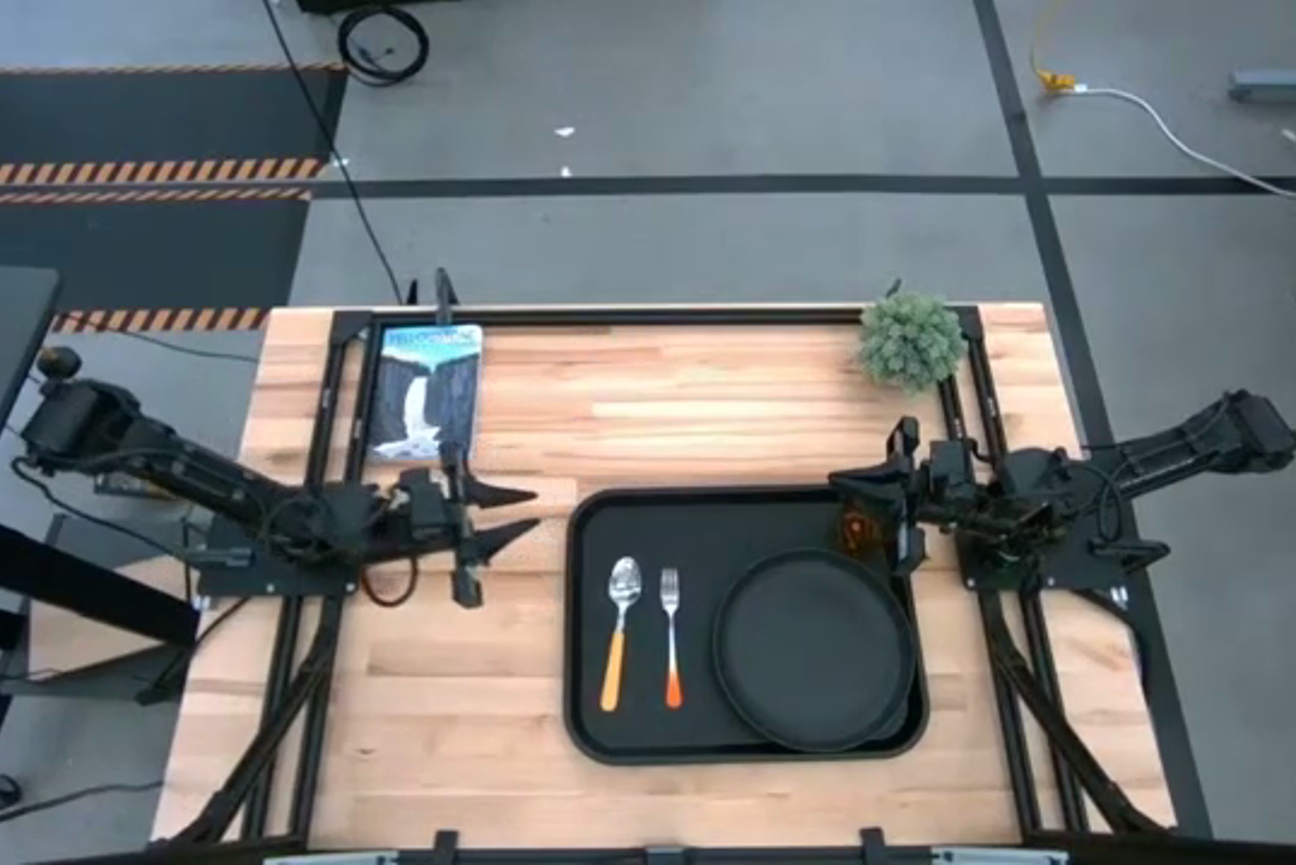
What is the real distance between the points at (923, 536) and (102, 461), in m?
0.804
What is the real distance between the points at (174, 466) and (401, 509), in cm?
21.5
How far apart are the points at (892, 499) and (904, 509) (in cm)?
2.1
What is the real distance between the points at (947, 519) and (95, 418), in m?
0.875
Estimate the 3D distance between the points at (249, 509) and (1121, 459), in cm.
92.7
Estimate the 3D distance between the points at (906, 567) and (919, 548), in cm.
3.3
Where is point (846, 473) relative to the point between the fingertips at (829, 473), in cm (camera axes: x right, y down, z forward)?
1.8, 0.0, -0.1
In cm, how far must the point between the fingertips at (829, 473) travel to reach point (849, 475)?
2.3
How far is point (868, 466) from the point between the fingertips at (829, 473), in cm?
4.3
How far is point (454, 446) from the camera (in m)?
0.839
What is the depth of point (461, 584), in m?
0.784
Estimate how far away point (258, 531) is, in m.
0.876
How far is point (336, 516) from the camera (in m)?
0.743
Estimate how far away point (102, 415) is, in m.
0.748
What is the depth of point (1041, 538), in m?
0.908
